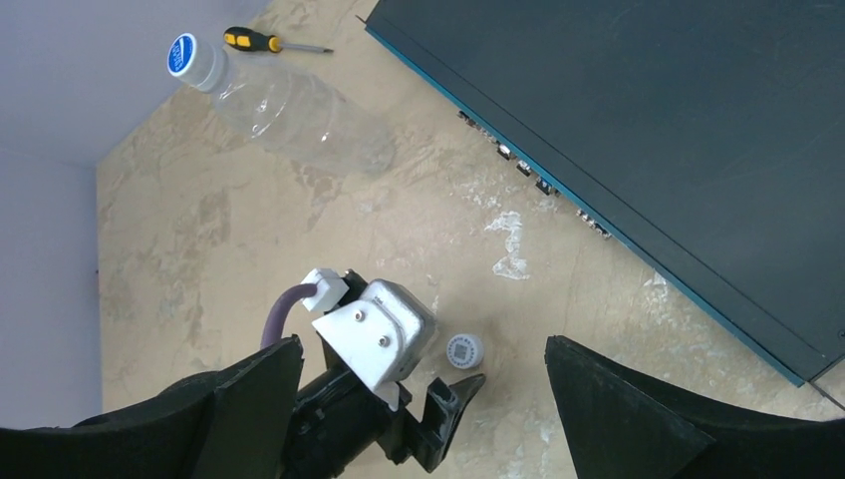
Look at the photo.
The longer of the bottle at pixel (277, 104) and the white cap at pixel (197, 60) in real life is the bottle.
Shifting the white cap at pixel (197, 60) onto where the bottle at pixel (277, 104) is means going, along the camera's axes, 4 centimeters to the right, 1 centimeter down and 5 centimeters forward.
